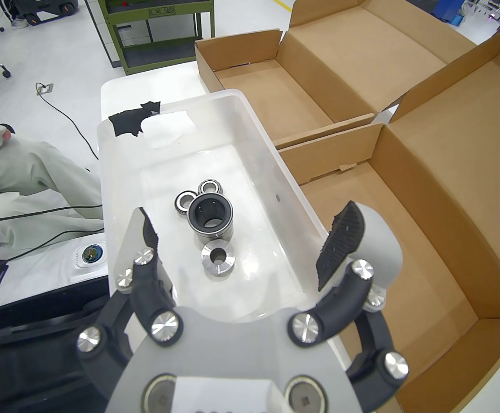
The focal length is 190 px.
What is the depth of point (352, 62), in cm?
34.3
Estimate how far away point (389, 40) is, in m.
0.350
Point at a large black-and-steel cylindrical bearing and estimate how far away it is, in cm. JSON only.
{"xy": [211, 217], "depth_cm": 24.7}
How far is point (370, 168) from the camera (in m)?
0.317
